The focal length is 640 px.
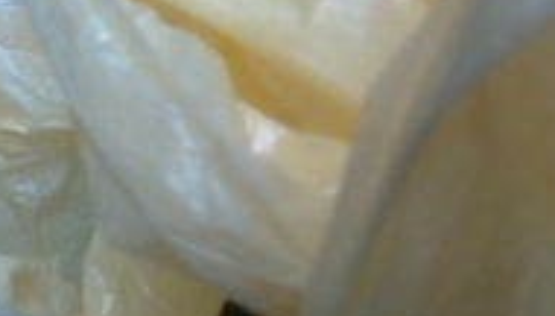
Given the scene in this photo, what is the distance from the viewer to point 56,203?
11.3 centimetres

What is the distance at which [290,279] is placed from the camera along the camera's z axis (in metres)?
0.07

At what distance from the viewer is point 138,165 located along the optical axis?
3.09 inches

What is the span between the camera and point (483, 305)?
6.0 cm

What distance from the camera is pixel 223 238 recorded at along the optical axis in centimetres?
7.4

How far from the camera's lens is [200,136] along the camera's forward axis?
78mm

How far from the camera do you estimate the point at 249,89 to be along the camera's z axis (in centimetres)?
8.6

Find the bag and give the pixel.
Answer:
[521, 156]

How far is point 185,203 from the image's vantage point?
7.5 cm
